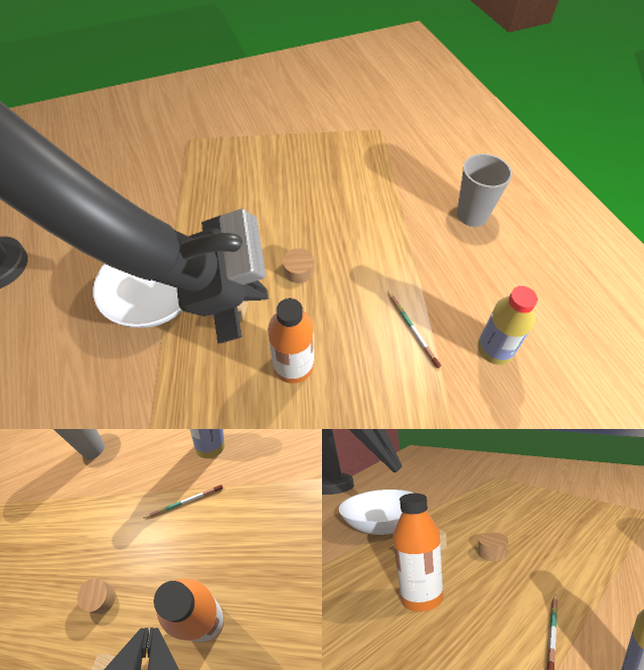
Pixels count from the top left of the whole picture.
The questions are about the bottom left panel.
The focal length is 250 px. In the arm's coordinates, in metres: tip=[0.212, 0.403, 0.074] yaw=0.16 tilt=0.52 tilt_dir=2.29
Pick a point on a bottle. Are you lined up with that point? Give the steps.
Bottle: at (181, 606)
Where the gripper would land: (175, 635)
Offset right in the image: about 0.016 m
Offset up in the image: about 0.019 m
Image right, in the arm's axes = (cos(yaw), sin(yaw)) = (cos(0.16), sin(0.16)) = (0.987, 0.159)
Image up, in the arm's axes = (-sin(yaw), cos(yaw)) = (-0.159, 0.987)
Move = offset right * image right + offset up * image up = 0.016 * (0.987, 0.159) + 0.019 * (-0.159, 0.987) = (0.013, 0.021) m
New position = tip + move = (0.212, 0.403) + (0.013, 0.021) = (0.225, 0.424) m
Length of the move = sqrt(0.013^2 + 0.021^2) = 0.025 m
Lined up (within 0.02 m)? 0.025 >= 0.02, so no
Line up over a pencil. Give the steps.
Pencil: at (185, 501)
Where the gripper would land: (175, 635)
Offset right in the image: about -0.001 m
Offset up in the image: about 0.195 m
Image right, in the arm's axes = (cos(yaw), sin(yaw)) = (cos(0.16), sin(0.16)) = (0.987, 0.159)
Image up, in the arm's axes = (-sin(yaw), cos(yaw)) = (-0.159, 0.987)
Move = offset right * image right + offset up * image up = -0.001 * (0.987, 0.159) + 0.195 * (-0.159, 0.987) = (-0.032, 0.192) m
New position = tip + move = (0.212, 0.403) + (-0.032, 0.192) = (0.180, 0.595) m
Length of the move = sqrt((-0.032)^2 + 0.192^2) = 0.195 m
Lined up before moving (within 0.02 m)? 0.195 >= 0.02, so no
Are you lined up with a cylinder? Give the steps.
Cylinder: at (95, 597)
Where the gripper would land: (175, 635)
Offset right in the image: about -0.130 m
Offset up in the image: about 0.056 m
Image right, in the arm's axes = (cos(yaw), sin(yaw)) = (cos(0.16), sin(0.16)) = (0.987, 0.159)
Image up, in the arm's axes = (-sin(yaw), cos(yaw)) = (-0.159, 0.987)
Move = offset right * image right + offset up * image up = -0.130 * (0.987, 0.159) + 0.056 * (-0.159, 0.987) = (-0.137, 0.035) m
New position = tip + move = (0.212, 0.403) + (-0.137, 0.035) = (0.075, 0.438) m
Length of the move = sqrt((-0.137)^2 + 0.035^2) = 0.141 m
Lined up (within 0.02 m)? 0.141 >= 0.02, so no
